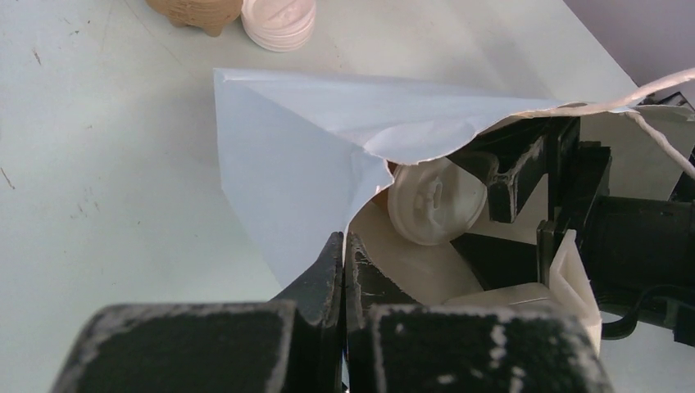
- What's the camera depth reading for the point at x=433, y=198 (centimetres)?
- Roughly 26.7 cm
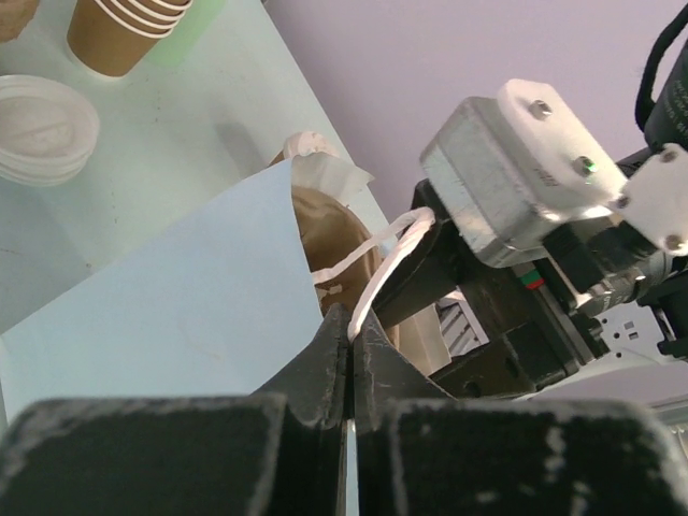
- What's the camera depth reading for the point at x=301, y=123 (centimetres)?
- Roughly 78.0 cm
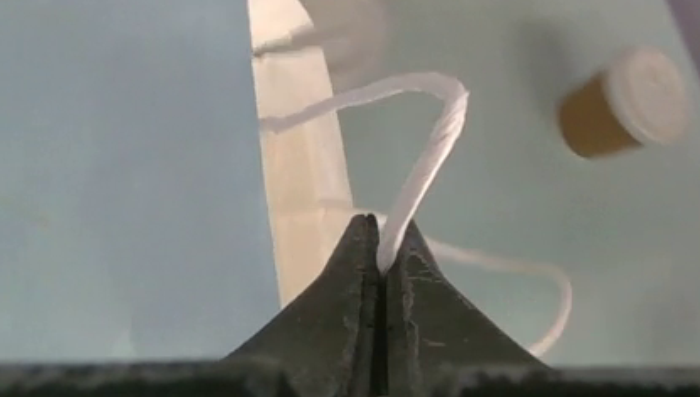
- What's the camera depth reading for the point at x=451, y=347 (centimetres)?
- Roughly 8.2 cm
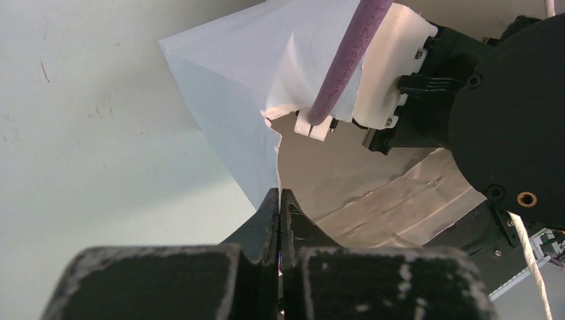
- What's the camera depth reading for the point at x=437, y=241 (centimetres)?
- Roughly 40.7 cm
